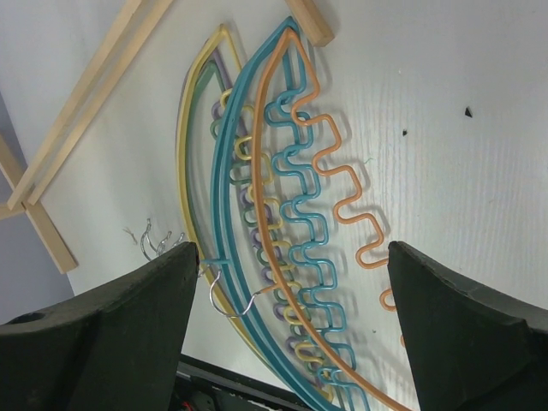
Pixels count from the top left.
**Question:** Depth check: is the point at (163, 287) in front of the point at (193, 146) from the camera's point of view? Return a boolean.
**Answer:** true

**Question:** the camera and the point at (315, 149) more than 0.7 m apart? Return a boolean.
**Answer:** false

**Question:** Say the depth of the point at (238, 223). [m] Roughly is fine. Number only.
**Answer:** 0.43

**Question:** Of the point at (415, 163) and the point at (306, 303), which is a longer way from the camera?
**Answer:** point at (306, 303)

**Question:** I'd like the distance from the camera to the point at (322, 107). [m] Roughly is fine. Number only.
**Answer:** 0.32

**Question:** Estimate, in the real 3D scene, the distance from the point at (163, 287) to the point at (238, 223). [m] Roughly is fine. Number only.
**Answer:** 0.32

